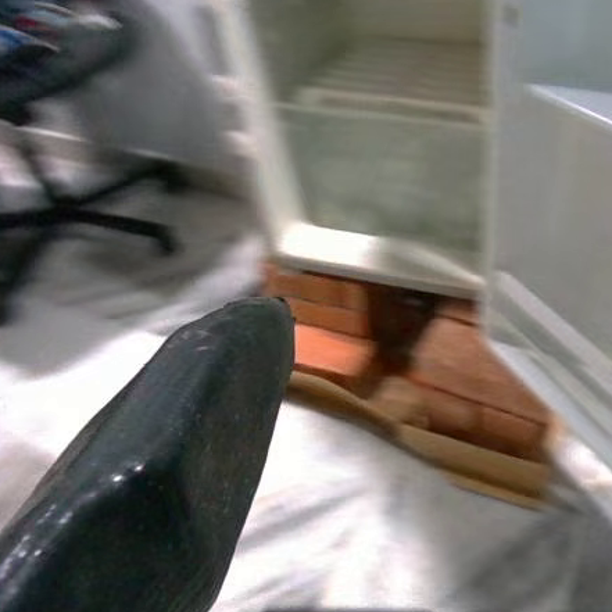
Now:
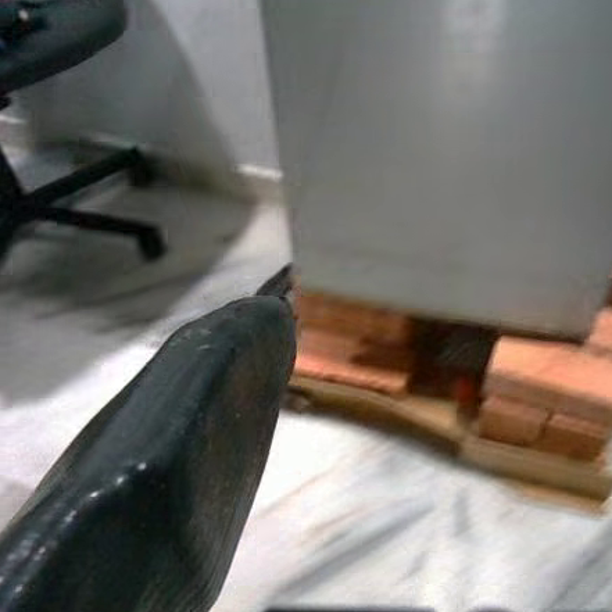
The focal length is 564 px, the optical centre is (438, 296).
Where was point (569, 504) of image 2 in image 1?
[502, 496]
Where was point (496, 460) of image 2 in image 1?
[431, 447]
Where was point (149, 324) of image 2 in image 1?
[150, 313]
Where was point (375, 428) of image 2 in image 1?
[329, 413]
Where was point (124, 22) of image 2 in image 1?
[135, 46]
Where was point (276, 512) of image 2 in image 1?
hidden
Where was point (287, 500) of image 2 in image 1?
hidden
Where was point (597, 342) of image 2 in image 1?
hidden
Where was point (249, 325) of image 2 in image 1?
on the gripper
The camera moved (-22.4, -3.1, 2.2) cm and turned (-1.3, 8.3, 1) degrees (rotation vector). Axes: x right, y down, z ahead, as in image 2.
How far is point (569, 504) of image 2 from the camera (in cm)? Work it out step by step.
Same point in image 1: (502, 496)
Lens distortion: small
Corrected for the turn = (502, 496) rotated by (1.3, -8.3, -1) degrees = (423, 480)
Shift in x = 423 - 569 = -146 px
Pixels from centre = 423 - 438 = -15 px
Depth = (focal length * move right - pixels from centre * move ahead) / shift = (564 * (-22.4) - (-15) * 2.2) / (-146) = (-12633.6 - (-33)) / (-146) = -12600.6 / (-146) = 86.3 cm
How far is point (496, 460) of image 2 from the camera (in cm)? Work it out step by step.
Same point in image 1: (431, 447)
Lens distortion: small
Corrected for the turn = (431, 447) rotated by (1.3, -8.3, -1) degrees = (351, 436)
Shift in x = 351 - 496 = -145 px
Pixels from centre = 351 - 438 = -87 px
Depth = (focal length * move right - pixels from centre * move ahead) / shift = (564 * (-22.4) - (-87) * 2.2) / (-145) = (-12633.6 - (-191.4)) / (-145) = -12442.2 / (-145) = 85.8 cm
